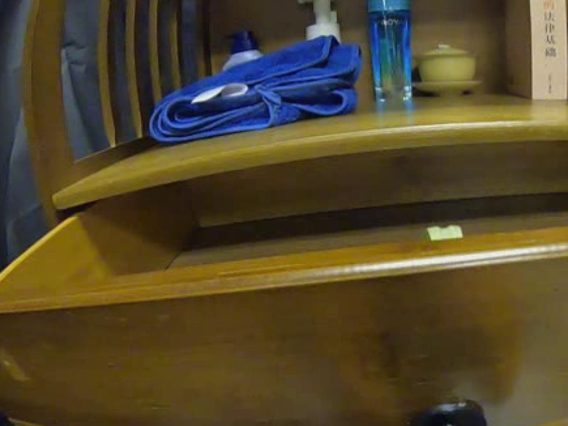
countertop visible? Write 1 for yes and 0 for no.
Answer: 1
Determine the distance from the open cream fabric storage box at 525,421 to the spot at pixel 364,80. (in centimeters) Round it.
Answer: This photo doesn't show any open cream fabric storage box.
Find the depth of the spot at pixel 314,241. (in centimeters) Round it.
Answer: Approx. 38 centimeters.
